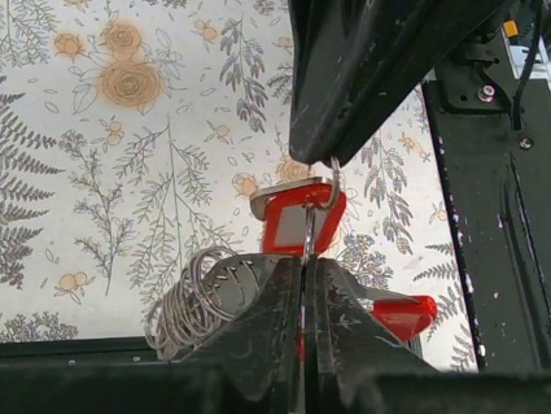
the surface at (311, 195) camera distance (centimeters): 15
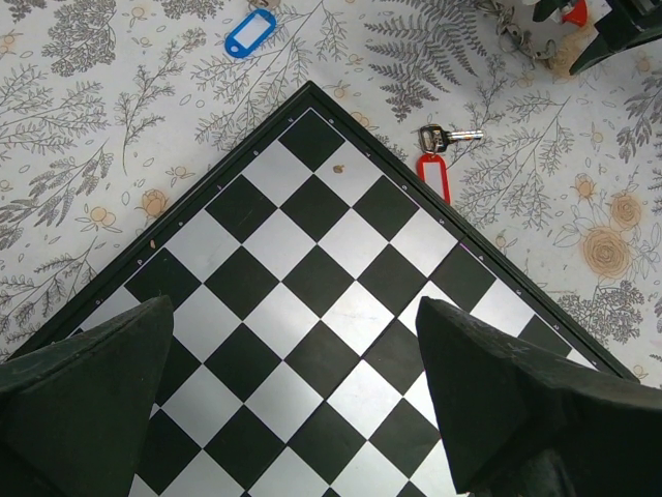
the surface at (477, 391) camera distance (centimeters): 10
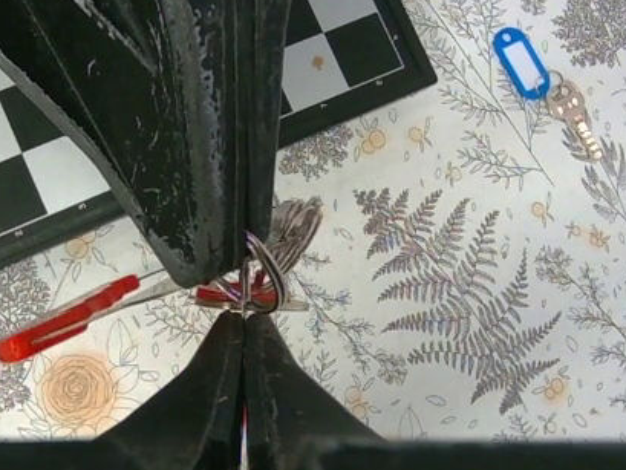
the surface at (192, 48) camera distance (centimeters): 9
